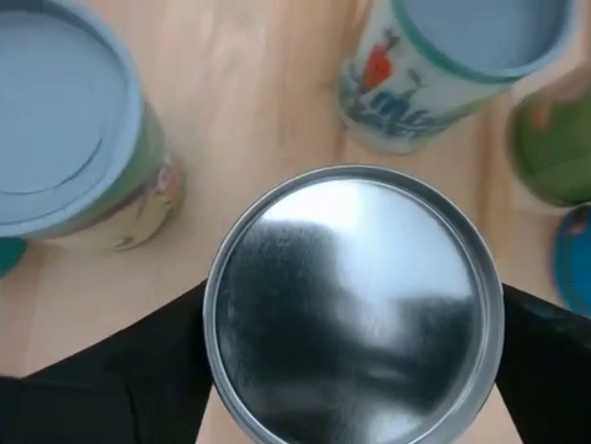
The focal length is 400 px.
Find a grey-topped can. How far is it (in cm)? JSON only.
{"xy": [352, 297], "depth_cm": 9.4}
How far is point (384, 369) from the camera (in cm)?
9.2
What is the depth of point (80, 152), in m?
0.104
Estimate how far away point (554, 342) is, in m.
0.073
